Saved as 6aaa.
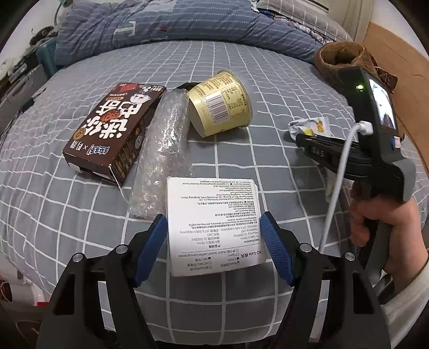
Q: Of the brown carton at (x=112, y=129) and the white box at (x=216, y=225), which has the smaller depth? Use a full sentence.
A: Comparing how far the brown carton at (x=112, y=129) and the white box at (x=216, y=225) are from the camera, the nearer is the white box.
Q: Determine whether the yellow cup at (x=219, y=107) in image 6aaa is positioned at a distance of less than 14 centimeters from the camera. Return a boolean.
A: false
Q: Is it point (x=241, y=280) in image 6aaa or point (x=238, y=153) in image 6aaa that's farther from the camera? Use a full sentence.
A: Of the two, point (x=241, y=280) in image 6aaa and point (x=238, y=153) in image 6aaa, the farther is point (x=238, y=153) in image 6aaa.
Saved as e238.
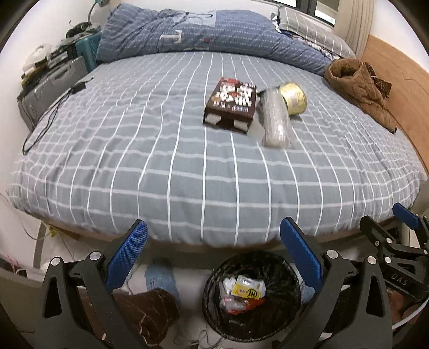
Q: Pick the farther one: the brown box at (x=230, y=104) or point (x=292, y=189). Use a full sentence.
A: Comparing point (x=292, y=189) and the brown box at (x=230, y=104), the more distant object is the brown box at (x=230, y=104).
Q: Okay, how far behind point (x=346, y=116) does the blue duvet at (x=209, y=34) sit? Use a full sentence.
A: Along the optical axis, the blue duvet at (x=209, y=34) is offset behind point (x=346, y=116) by 22.2 centimeters.
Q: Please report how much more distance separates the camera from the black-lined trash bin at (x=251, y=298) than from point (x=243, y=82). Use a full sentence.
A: How much farther the black-lined trash bin at (x=251, y=298) is than point (x=243, y=82) from the camera: 13.7 centimeters.
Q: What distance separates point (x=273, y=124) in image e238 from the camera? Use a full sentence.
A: Point (x=273, y=124) in image e238 has a depth from the camera of 27.4 centimeters.
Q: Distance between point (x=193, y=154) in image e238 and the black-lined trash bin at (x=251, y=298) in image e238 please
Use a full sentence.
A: The distance from point (x=193, y=154) in image e238 to the black-lined trash bin at (x=251, y=298) in image e238 is 57.7 centimeters.
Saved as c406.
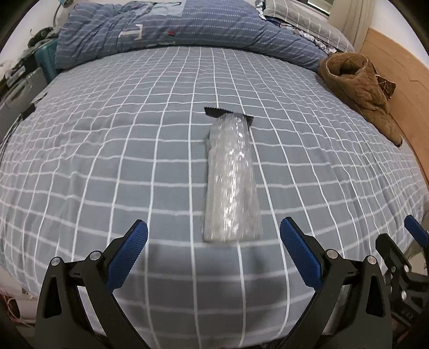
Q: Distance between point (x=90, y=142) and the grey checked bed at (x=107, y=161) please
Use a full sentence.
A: The distance from point (x=90, y=142) to the grey checked bed at (x=107, y=161) is 7.1 centimeters.
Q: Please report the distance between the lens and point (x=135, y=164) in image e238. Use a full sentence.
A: The depth of point (x=135, y=164) in image e238 is 24.5 centimeters.
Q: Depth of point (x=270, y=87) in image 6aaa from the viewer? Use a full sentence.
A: Looking through the camera, point (x=270, y=87) in image 6aaa is about 33.5 centimeters away.
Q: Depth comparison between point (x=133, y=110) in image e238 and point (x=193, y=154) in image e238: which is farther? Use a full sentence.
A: In terms of distance to the camera, between point (x=133, y=110) in image e238 and point (x=193, y=154) in image e238 the larger belongs to point (x=133, y=110) in image e238.
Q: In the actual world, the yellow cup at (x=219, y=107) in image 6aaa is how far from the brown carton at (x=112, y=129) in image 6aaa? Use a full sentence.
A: Between the yellow cup at (x=219, y=107) in image 6aaa and the brown carton at (x=112, y=129) in image 6aaa, the distance is 12.8 centimeters.
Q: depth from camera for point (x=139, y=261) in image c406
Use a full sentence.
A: Point (x=139, y=261) in image c406 has a depth from the camera of 14.4 centimeters.
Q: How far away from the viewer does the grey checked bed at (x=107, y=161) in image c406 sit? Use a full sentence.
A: The grey checked bed at (x=107, y=161) in image c406 is at a depth of 20.6 centimeters.
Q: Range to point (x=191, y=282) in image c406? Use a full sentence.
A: Measured from the camera, point (x=191, y=282) in image c406 is 13.9 centimeters away.
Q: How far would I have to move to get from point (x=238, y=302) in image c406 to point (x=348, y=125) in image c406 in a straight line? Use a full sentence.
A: The estimated distance from point (x=348, y=125) in image c406 to point (x=238, y=302) in image c406 is 51.7 centimeters.
